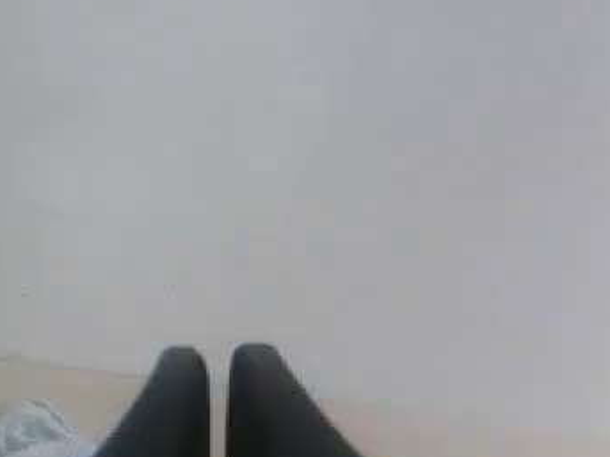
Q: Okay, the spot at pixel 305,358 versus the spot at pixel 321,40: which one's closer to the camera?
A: I'd say the spot at pixel 321,40.
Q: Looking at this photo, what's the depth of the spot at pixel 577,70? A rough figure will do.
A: Roughly 97 cm from the viewpoint.
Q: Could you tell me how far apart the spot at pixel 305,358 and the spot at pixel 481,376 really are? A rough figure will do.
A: 23 cm
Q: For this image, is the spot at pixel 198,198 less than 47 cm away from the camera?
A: no
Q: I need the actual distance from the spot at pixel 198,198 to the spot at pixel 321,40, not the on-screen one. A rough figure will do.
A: 19 cm
